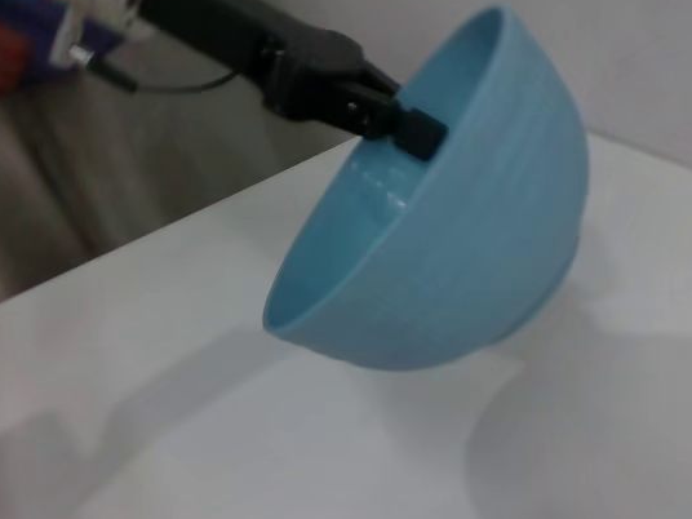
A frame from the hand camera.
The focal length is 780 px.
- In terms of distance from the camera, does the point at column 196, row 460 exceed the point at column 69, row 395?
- Nope
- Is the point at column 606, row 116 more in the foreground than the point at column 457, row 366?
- Nope
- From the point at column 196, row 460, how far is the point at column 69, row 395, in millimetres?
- 140 mm
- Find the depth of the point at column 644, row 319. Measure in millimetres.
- 432 mm
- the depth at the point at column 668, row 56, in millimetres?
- 530 mm
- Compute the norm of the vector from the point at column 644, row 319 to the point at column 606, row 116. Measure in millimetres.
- 239 mm
